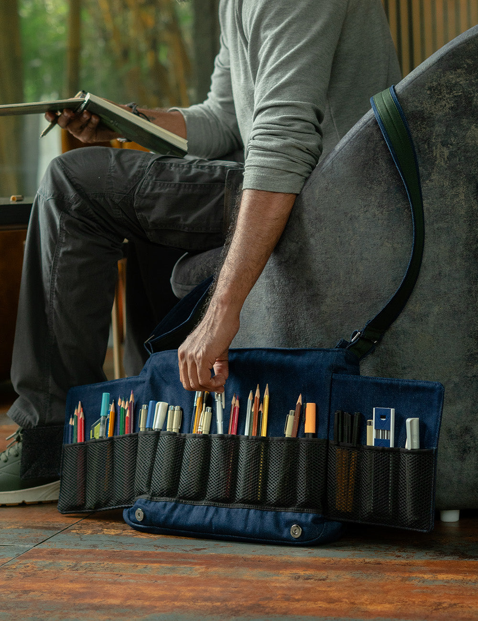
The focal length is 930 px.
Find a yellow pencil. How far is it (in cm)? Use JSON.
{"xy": [265, 410], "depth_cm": 151.7}
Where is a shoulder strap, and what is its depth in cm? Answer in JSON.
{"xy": [413, 188], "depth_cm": 146.2}
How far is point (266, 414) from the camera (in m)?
1.516
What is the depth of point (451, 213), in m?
1.471
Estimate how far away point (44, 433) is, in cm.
176.8
